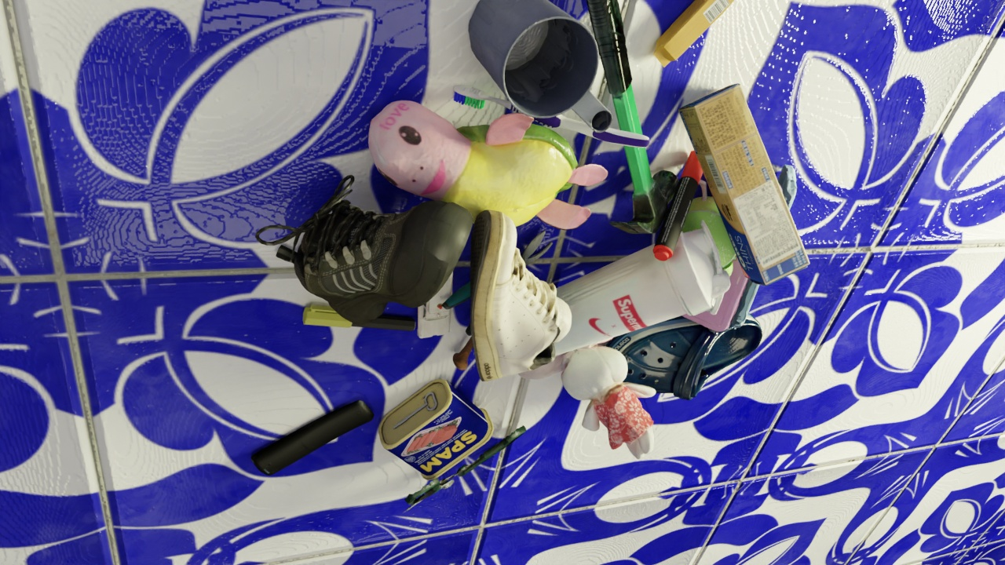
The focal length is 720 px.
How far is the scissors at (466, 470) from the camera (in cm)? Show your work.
Edge pixels: (407, 503), (526, 429)
Actual size across the view ≈ 18.2 cm
Apparent size = √((526 - 407)² + (503 - 429)²) = 140 px
Depth = focal length · actual size / apparent size = 720 · 18.2 / 140 = 93.6 cm
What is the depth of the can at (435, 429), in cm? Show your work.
Edge pixels: (398, 457), (471, 404)
Actual size across the view ≈ 11.4 cm
Apparent size = √((471 - 398)² + (457 - 404)²) = 90 px
Depth = focal length · actual size / apparent size = 720 · 11.4 / 90 = 91.2 cm
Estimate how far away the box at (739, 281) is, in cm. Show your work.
Edge pixels: (795, 172), (697, 324)
Actual size across the view ≈ 22.6 cm
Apparent size = √((795 - 697)² + (324 - 172)²) = 181 px
Depth = focal length · actual size / apparent size = 720 · 22.6 / 181 = 89.9 cm
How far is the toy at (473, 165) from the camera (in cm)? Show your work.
Edge pixels: (369, 124), (603, 181)
Actual size across the view ≈ 23.0 cm
Apparent size = √((603 - 369)² + (181 - 124)²) = 241 px
Depth = focal length · actual size / apparent size = 720 · 23.0 / 241 = 68.7 cm
